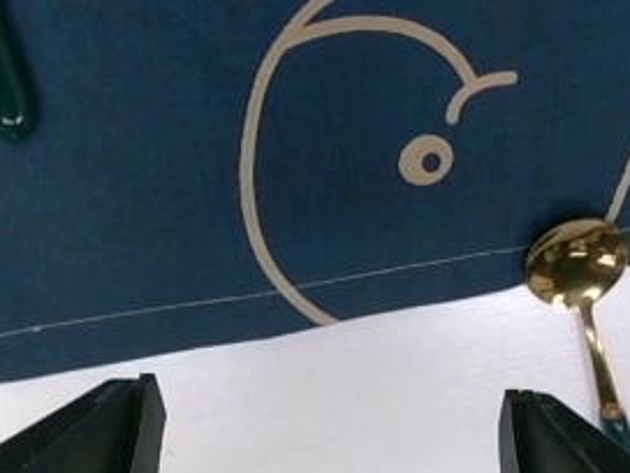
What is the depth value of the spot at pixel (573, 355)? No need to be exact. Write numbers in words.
Thirty-seven centimetres.
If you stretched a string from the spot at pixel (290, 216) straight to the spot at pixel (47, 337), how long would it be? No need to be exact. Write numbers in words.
Nine centimetres.
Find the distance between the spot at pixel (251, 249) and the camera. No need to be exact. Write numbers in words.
Thirty-two centimetres.
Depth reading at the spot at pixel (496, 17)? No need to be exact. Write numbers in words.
Thirty-one centimetres.
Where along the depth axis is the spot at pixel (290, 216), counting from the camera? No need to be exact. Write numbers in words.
Thirty-two centimetres.
